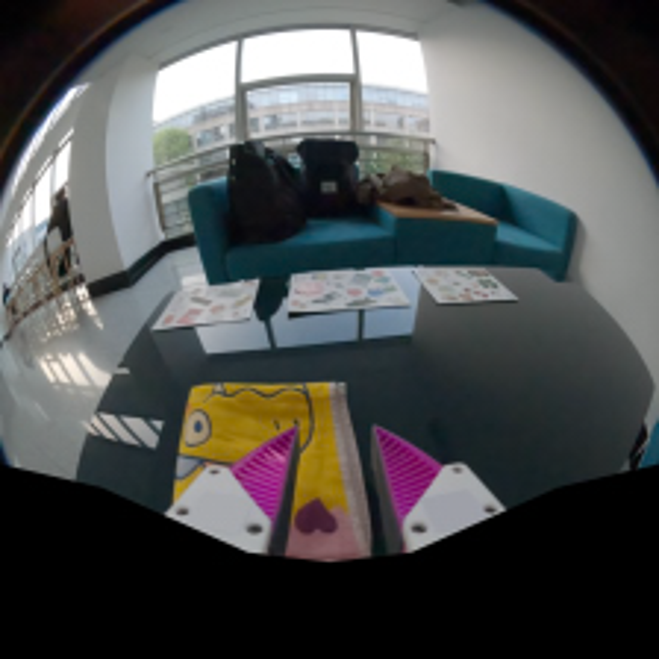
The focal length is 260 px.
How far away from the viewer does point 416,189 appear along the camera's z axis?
32.92 inches

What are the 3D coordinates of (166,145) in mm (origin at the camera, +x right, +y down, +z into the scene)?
(-1919, -2143, 1899)

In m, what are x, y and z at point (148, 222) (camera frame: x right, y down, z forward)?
(-2.039, -1.197, 2.151)

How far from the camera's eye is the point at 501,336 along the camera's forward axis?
0.348 m

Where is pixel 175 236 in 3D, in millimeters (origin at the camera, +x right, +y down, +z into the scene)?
(-1819, -1078, 2478)

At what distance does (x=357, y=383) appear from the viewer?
29.7 cm

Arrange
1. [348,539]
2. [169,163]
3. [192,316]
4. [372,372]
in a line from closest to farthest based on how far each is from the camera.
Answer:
[348,539], [372,372], [192,316], [169,163]

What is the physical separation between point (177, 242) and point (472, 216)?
9.547 feet

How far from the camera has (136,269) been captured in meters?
1.968

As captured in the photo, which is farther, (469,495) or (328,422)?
(328,422)

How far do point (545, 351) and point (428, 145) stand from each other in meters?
2.869

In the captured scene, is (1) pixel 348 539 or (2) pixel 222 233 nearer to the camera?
(1) pixel 348 539

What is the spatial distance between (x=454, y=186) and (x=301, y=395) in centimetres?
156.5

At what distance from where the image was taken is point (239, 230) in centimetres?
83.5

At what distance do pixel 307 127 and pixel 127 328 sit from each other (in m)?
2.539

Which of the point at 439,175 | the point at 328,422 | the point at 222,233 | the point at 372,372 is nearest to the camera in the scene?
the point at 328,422

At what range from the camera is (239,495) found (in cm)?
7.9

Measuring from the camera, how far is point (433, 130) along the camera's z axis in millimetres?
1979

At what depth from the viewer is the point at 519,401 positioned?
0.247 meters

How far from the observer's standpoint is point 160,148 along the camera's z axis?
74.76 inches

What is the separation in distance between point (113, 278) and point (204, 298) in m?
2.348

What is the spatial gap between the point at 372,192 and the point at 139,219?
8.197 ft
